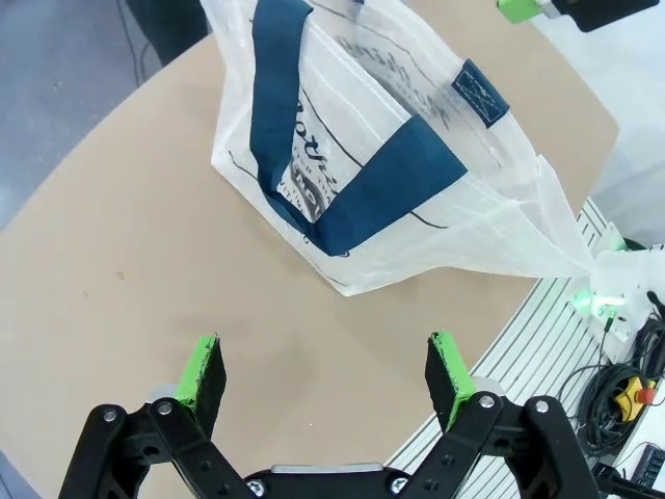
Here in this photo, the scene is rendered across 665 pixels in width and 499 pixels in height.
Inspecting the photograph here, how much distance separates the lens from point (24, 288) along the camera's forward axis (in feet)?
1.313

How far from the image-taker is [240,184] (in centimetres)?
45.0

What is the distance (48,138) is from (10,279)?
1.312 m

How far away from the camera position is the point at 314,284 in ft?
1.519

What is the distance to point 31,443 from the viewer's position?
0.361 m

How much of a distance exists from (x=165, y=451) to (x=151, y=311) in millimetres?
380

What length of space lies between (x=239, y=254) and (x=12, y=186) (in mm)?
1511

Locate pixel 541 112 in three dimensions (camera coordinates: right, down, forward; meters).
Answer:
(0.404, -0.268, 0.584)

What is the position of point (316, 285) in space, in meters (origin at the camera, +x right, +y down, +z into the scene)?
(-0.010, 0.034, 0.463)

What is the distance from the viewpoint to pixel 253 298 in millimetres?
451

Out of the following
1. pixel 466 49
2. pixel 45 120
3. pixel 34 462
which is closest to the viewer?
pixel 34 462

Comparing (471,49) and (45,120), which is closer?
(471,49)

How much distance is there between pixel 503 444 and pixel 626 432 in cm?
83.7

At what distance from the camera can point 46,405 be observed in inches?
14.94

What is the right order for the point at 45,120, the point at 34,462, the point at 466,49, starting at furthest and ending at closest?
1. the point at 45,120
2. the point at 466,49
3. the point at 34,462

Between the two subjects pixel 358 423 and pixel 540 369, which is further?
pixel 540 369

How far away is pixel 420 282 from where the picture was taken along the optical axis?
0.486 meters

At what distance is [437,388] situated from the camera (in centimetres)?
12.3

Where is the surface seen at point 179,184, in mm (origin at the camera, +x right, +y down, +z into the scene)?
(-188, -95, 459)

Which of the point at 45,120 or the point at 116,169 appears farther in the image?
the point at 45,120

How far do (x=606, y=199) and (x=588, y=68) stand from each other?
35.8 centimetres

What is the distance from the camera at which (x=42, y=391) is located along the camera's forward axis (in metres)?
0.382

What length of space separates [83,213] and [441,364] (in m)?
0.486
